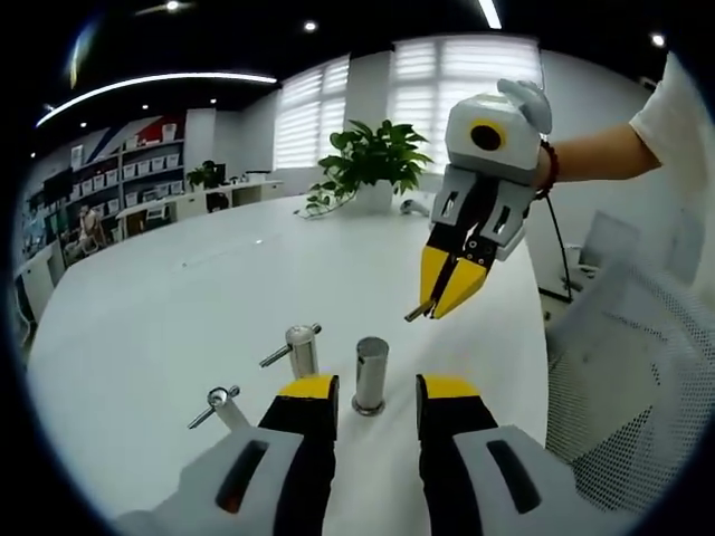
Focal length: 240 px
Q: distance between pixel 365,343 and pixel 210,294? Answer in cm. Number only.
=> 27.6
How far away does pixel 213,120 sit from the point where this was shot? Answer in cm. Number only.
=> 348.9
depth from camera for pixel 255,184
Answer in cm. Number only.
=> 280.5
How far away does pixel 210,294 sit from the point where this was shot? Answer in cm. Number only.
=> 28.6
does pixel 226,188 sit further than 100cm away from the lens
=> yes
